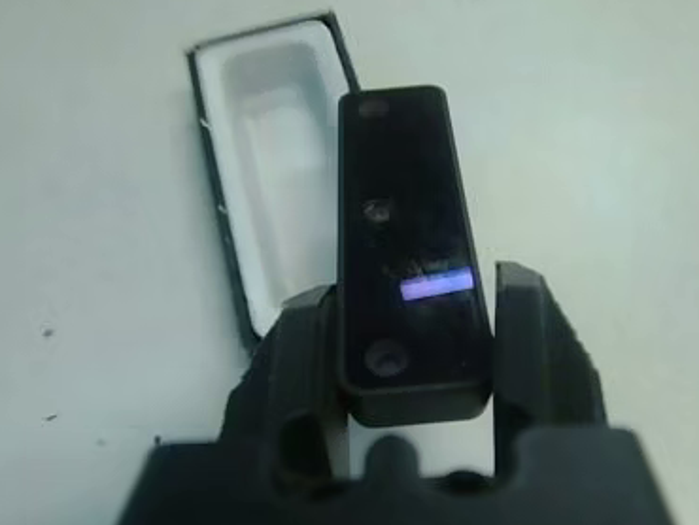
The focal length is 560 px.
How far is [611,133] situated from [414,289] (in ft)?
0.357

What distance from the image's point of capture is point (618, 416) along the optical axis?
0.138 meters

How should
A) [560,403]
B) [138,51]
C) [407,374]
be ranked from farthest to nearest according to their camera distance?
[138,51] > [407,374] > [560,403]

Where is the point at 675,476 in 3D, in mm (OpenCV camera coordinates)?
(82, 54, 130)

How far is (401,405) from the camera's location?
97 millimetres

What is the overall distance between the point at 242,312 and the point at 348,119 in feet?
0.192

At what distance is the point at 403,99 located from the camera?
0.138 m

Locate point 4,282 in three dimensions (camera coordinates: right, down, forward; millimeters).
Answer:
(-104, 7, 182)

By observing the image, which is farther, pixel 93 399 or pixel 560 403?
pixel 93 399

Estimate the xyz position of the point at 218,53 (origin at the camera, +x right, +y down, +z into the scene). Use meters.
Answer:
(-0.040, -0.064, 0.184)

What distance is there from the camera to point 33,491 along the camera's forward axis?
153mm

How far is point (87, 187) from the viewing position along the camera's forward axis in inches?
7.61

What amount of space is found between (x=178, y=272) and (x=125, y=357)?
0.029 meters

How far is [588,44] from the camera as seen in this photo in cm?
19.0

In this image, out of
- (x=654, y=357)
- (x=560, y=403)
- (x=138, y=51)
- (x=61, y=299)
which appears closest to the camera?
(x=560, y=403)

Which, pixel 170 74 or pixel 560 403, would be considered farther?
pixel 170 74

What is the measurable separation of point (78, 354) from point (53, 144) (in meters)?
0.077

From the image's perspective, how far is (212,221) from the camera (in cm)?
18.1

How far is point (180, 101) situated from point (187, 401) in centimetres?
10.5

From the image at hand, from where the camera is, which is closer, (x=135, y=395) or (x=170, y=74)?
(x=135, y=395)

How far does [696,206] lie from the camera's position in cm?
15.9

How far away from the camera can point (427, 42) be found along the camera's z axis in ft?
0.657

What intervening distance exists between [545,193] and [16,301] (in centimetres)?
16.3
